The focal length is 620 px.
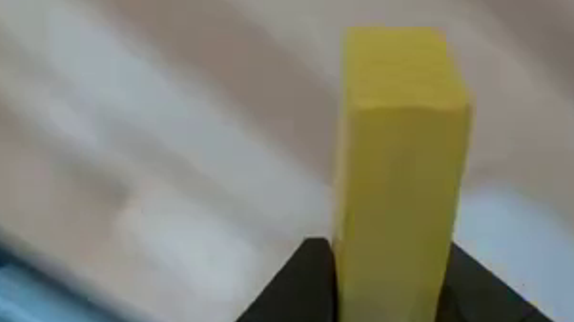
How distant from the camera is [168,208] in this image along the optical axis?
26.9cm

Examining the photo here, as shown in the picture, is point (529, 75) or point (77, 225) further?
point (77, 225)

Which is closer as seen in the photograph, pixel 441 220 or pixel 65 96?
pixel 441 220

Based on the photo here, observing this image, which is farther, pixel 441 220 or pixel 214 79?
pixel 214 79

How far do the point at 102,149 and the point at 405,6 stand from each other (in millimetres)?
135

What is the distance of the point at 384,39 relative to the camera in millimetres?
90

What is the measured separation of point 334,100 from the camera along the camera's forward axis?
0.734ft

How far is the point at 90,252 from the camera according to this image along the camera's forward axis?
11.55 inches

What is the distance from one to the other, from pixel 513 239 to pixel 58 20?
0.635ft

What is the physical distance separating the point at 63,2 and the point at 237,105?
71 millimetres

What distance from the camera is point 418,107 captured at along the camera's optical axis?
2.81 inches

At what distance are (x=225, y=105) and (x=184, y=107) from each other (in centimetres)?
1.7

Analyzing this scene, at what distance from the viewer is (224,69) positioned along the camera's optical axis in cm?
22.3

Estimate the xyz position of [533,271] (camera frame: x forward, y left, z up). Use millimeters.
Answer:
(256, -103, -46)

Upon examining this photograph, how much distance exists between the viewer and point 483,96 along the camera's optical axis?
21.4 centimetres

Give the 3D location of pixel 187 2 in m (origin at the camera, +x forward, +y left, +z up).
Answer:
(0.210, 0.034, 0.054)

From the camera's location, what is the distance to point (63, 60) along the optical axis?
232 millimetres

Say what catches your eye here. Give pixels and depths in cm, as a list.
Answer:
- yellow block (395, 195): 7.8 cm
